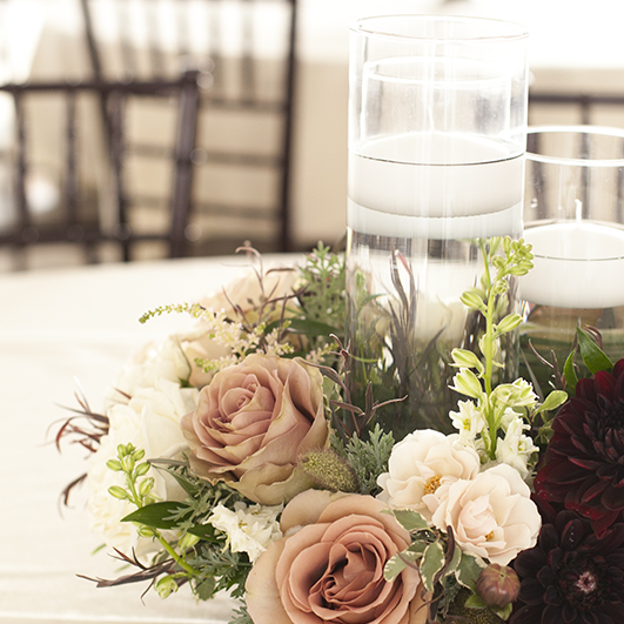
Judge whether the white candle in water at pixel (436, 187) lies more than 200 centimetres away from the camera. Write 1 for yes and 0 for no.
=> 0
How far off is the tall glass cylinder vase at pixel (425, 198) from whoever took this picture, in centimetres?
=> 95.2 centimetres
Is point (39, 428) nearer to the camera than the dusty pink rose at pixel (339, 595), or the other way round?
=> The dusty pink rose at pixel (339, 595)
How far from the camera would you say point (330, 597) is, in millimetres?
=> 909 millimetres
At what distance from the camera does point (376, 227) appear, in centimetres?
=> 96.8 centimetres
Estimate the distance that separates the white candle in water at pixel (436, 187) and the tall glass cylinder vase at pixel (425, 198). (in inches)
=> 0.3 inches
